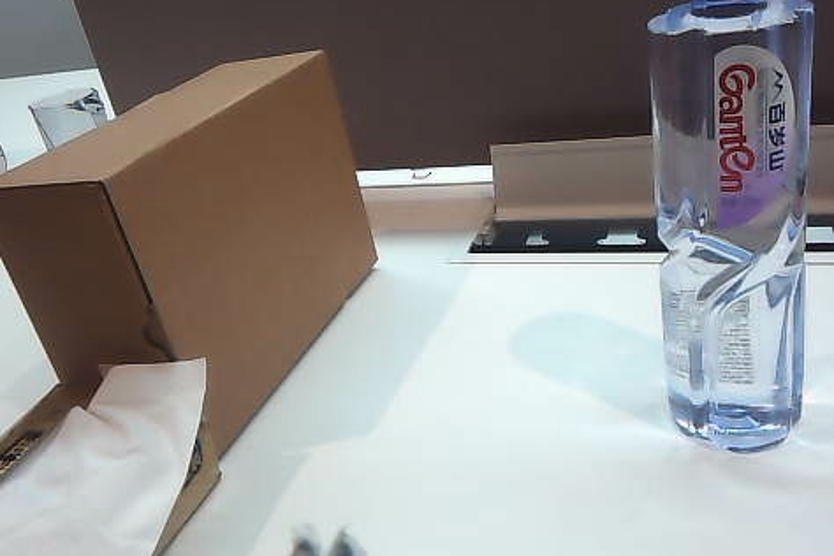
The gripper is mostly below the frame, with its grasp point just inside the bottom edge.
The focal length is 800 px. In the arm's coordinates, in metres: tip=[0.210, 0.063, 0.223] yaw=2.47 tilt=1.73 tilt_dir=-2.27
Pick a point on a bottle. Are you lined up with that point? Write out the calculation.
Bottle: pixel (732, 48)
Going straight down, the gripper lands: below the picture
Offset right in the picture ~ 0.130 m
Offset up in the picture ~ 0.234 m
Picture right, in the arm's axes = (cos(yaw), sin(yaw)) = (cos(2.47), sin(2.47)) = (-0.783, 0.622)
Picture up, in the arm's axes = (-sin(yaw), cos(yaw)) = (-0.622, -0.783)
Move = offset right * picture right + offset up * picture up = 0.130 * (-0.783, 0.622) + 0.234 * (-0.622, -0.783) = (-0.247, -0.102) m
New position = tip + move = (0.210, 0.063) + (-0.247, -0.102) = (-0.037, -0.039) m
Distance to move = sqrt((-0.247)**2 + (-0.102)**2) = 0.267 m
Lined up (within 0.02 m)? 0.267 >= 0.02, so no
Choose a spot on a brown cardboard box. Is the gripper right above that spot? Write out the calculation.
Brown cardboard box: pixel (196, 227)
Going straight down, the gripper lands: below the picture
Offset right in the picture ~ -0.121 m
Offset up in the picture ~ 0.323 m
Picture right, in the arm's axes = (cos(yaw), sin(yaw)) = (cos(2.47), sin(2.47)) = (-0.783, 0.622)
Picture up, in the arm's axes = (-sin(yaw), cos(yaw)) = (-0.622, -0.783)
Move = offset right * picture right + offset up * picture up = -0.121 * (-0.783, 0.622) + 0.323 * (-0.622, -0.783) = (-0.106, -0.328) m
New position = tip + move = (0.210, 0.063) + (-0.106, -0.328) = (0.104, -0.265) m
Distance to move = sqrt((-0.106)**2 + (-0.328)**2) = 0.345 m
Lined up (within 0.02 m)? 0.345 >= 0.02, so no
